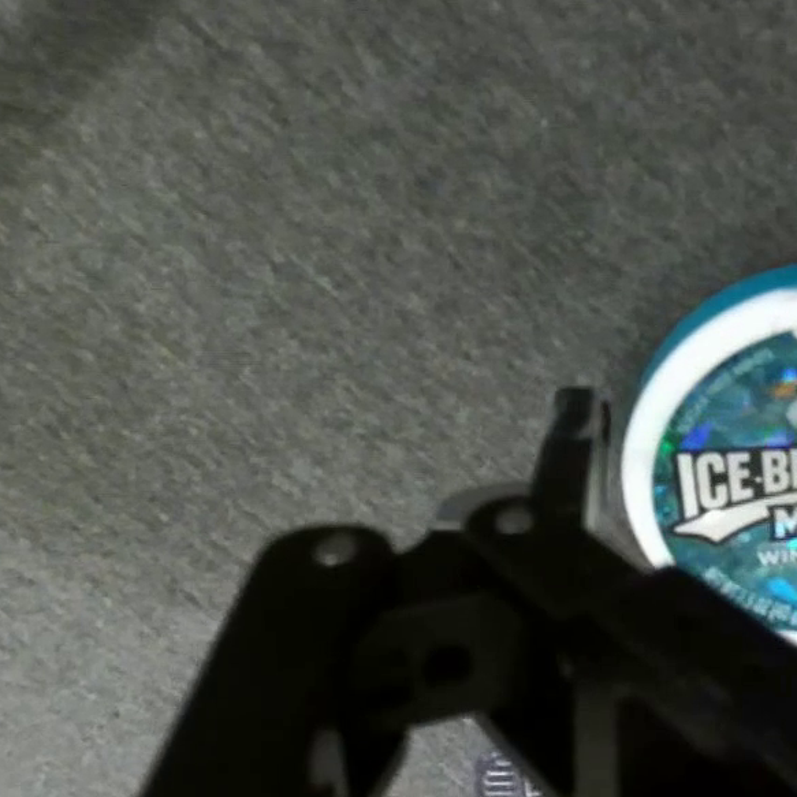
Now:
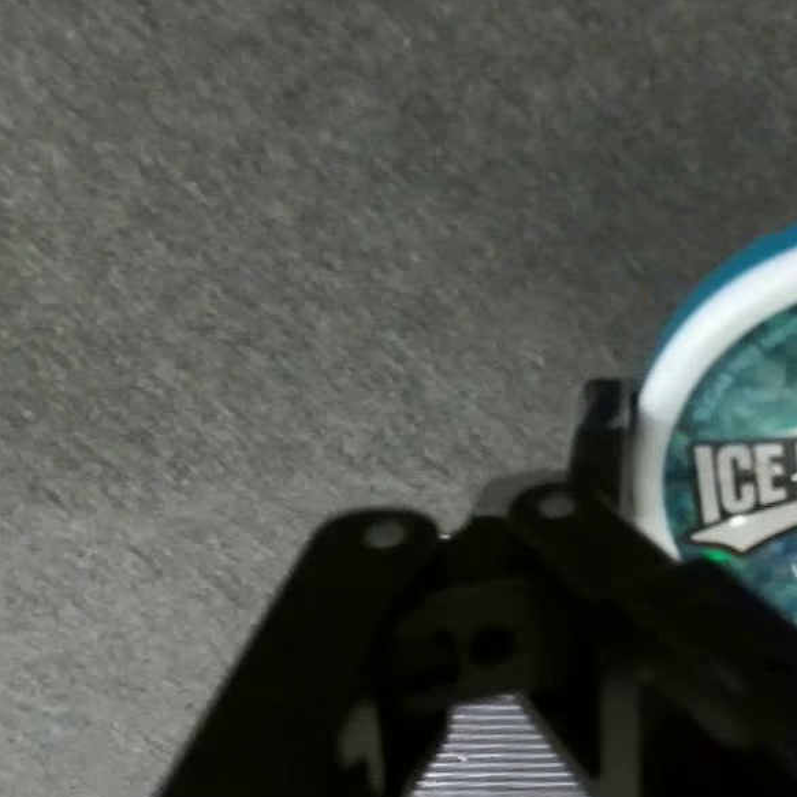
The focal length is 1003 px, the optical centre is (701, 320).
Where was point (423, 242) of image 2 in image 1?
[562, 328]
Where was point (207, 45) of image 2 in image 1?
[338, 139]
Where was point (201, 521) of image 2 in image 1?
hidden
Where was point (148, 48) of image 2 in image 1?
[278, 145]
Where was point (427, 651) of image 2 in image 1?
on the gripper
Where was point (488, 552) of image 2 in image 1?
on the gripper
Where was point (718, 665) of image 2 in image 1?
on the gripper
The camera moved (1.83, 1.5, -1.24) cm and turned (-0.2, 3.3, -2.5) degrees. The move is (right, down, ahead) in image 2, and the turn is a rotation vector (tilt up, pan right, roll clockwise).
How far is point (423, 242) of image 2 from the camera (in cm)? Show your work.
Match in image 1: (562, 328)
Lens distortion: small
Corrected for the turn = (562, 328) rotated by (0.2, -3.3, 2.5) degrees = (502, 317)
Shift in x = 502 - 423 = 79 px
Pixels from centre = 502 - 701 = -199 px
Depth = (focal length × move right - pixels from centre × move ahead) / shift = (1003 × 1.83 - (-199) × (-1.24)) / 79 = (1835.49 - 246.76) / 79 = 1588.73 / 79 = 20.1 cm
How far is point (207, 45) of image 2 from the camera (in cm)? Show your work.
Match in image 1: (338, 139)
Lens distortion: small
Corrected for the turn = (338, 139) rotated by (0.2, -3.3, 2.5) degrees = (280, 114)
Shift in x = 280 - 207 = 73 px
Pixels from centre = 280 - 701 = -421 px
Depth = (focal length × move right - pixels from centre × move ahead) / shift = (1003 × 1.83 - (-421) × (-1.24)) / 73 = (1835.49 - 522.04) / 73 = 1313.45 / 73 = 18.0 cm
